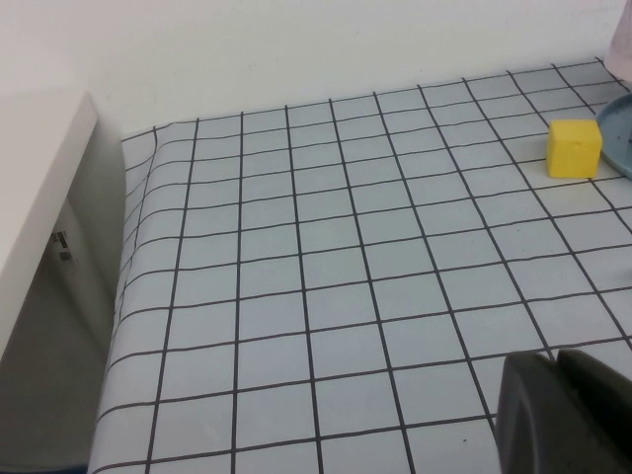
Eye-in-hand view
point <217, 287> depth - 46.4 cm
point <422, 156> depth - 58.2 cm
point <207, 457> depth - 35.2 cm
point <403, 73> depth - 68.6 cm
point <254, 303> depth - 44.7 cm
